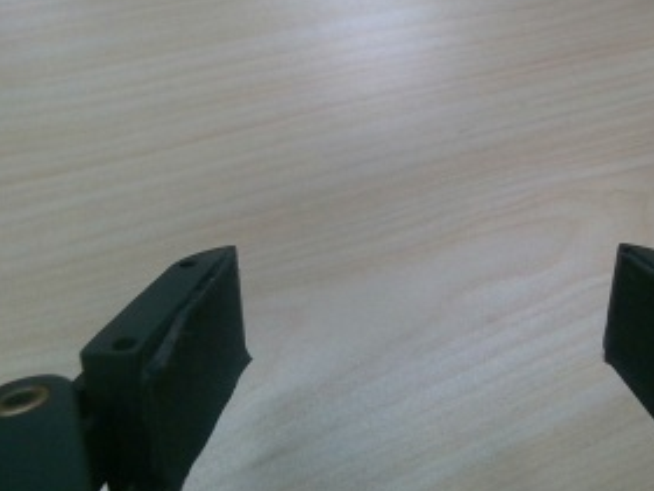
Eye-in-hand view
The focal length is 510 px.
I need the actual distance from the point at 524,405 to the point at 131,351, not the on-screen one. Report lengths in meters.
Roughly 0.108 meters
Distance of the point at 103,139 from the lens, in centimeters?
Roughly 18.8 centimeters
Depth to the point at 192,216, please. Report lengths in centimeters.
Roughly 17.0 centimeters
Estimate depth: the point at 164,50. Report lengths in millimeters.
Roughly 212 millimeters
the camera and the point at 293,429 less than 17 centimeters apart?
Yes
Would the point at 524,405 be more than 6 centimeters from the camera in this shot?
Yes
